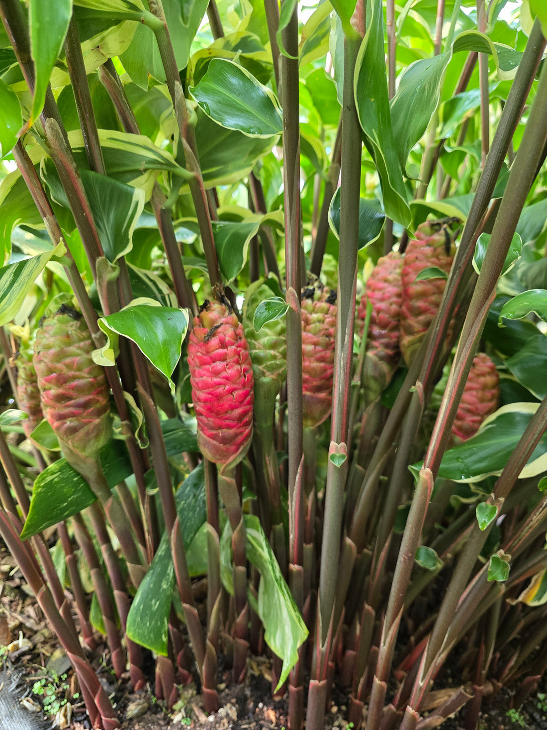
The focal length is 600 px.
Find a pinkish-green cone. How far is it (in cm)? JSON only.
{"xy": [220, 384], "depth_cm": 36.7}
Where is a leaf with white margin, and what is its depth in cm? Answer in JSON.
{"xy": [146, 334], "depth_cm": 30.3}
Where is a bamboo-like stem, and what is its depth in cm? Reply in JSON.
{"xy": [295, 322], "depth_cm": 35.3}
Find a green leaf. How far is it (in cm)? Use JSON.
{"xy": [162, 569], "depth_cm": 44.2}
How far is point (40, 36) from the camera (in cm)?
21.3
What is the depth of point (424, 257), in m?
0.407
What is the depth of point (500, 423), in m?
0.396
